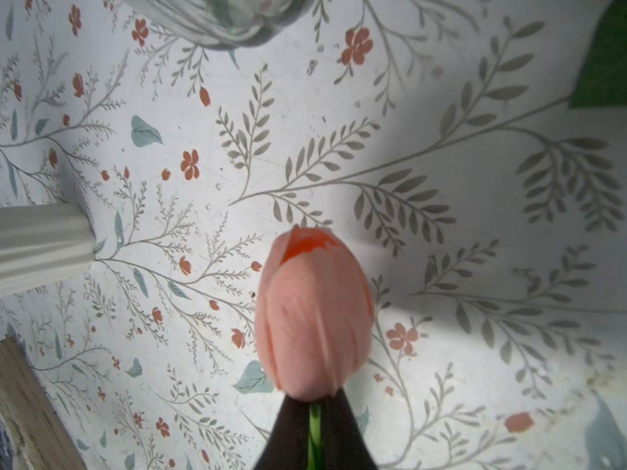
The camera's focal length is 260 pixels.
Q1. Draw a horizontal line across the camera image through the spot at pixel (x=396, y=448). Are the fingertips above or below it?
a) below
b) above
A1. b

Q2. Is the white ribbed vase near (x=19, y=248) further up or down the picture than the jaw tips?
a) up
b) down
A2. a

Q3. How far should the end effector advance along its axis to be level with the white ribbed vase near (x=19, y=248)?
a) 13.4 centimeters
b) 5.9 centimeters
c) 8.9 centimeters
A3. c

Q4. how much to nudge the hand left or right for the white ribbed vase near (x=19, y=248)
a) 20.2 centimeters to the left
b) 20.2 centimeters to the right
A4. a

